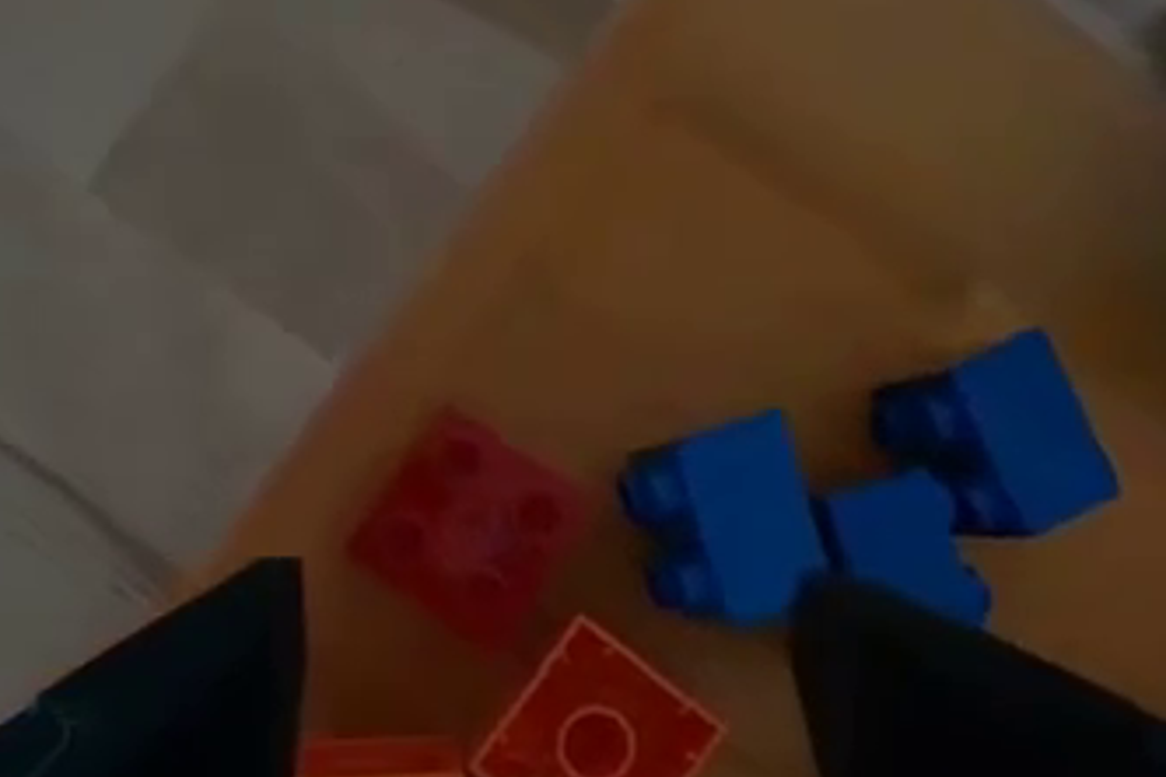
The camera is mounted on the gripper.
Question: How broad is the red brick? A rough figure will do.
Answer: 3 cm

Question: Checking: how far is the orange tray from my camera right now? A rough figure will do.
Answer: 20 cm

